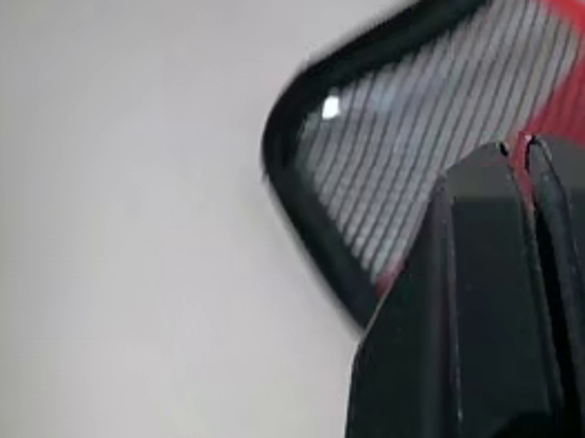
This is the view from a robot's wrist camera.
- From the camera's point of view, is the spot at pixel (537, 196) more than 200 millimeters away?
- no
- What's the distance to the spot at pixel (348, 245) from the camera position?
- about 252 millimeters
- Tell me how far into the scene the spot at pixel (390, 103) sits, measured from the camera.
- about 277 millimeters
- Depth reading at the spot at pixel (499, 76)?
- about 273 millimeters
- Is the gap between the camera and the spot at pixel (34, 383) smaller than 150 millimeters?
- no
